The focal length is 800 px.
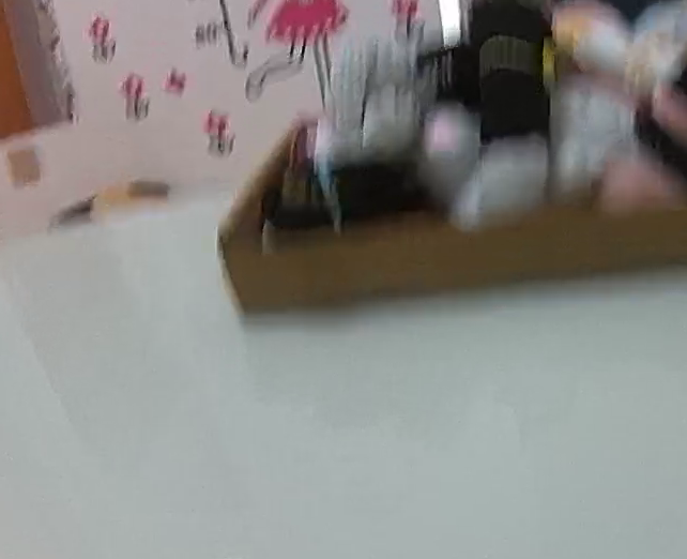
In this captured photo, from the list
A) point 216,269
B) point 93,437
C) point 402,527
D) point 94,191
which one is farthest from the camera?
point 94,191

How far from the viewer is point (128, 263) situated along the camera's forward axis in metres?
0.610

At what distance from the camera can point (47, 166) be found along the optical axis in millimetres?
1692

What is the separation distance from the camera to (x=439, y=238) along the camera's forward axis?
0.440m

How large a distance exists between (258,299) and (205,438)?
11.3 cm

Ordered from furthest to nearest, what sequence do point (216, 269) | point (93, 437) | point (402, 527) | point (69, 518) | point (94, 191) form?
point (94, 191) → point (216, 269) → point (93, 437) → point (69, 518) → point (402, 527)

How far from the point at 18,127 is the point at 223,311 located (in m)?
1.385

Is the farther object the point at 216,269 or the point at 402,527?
the point at 216,269

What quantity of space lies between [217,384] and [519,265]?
18.0 cm

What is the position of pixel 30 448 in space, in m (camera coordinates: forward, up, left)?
(0.416, -0.087, 0.179)

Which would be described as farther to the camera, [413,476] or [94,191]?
[94,191]

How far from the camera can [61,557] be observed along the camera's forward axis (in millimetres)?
333

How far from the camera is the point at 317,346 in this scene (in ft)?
1.438

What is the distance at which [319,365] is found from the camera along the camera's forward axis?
421 mm

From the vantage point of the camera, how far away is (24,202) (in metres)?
1.748

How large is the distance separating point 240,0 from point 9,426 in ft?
3.812

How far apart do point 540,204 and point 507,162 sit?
3.0 cm

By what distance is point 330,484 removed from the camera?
0.336 metres

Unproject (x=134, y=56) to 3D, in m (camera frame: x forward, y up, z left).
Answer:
(1.528, 0.449, 0.434)

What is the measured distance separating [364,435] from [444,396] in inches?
1.72

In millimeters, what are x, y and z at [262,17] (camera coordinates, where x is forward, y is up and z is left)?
(1443, 491, 167)

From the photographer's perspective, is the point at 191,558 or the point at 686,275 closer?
the point at 191,558

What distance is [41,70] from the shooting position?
1583mm
